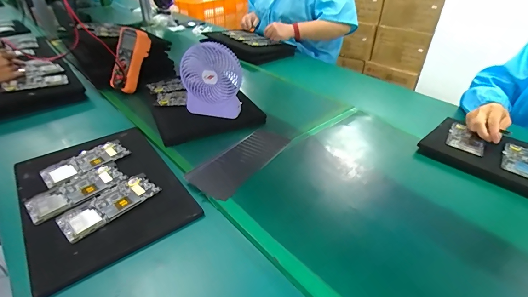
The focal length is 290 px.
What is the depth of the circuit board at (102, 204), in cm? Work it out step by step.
Opposite edges: (62, 232), (149, 180)
Physical size ≈ 17.7 cm
Size in the image = √((149 - 62)² + (232 - 180)²) = 101 px
Distance from the camera = focal length × physical size / size in the image = 290 × 17.7 / 101 = 50.8 cm
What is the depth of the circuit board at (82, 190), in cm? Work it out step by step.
Opposite edges: (28, 214), (118, 169)
Physical size ≈ 18.2 cm
Size in the image = √((118 - 28)² + (214 - 169)²) = 101 px
Distance from the camera = focal length × physical size / size in the image = 290 × 18.2 / 101 = 52.3 cm
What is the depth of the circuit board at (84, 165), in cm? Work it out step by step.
Opposite edges: (43, 181), (124, 146)
Physical size ≈ 18.0 cm
Size in the image = √((124 - 43)² + (181 - 146)²) = 88 px
Distance from the camera = focal length × physical size / size in the image = 290 × 18.0 / 88 = 59.3 cm
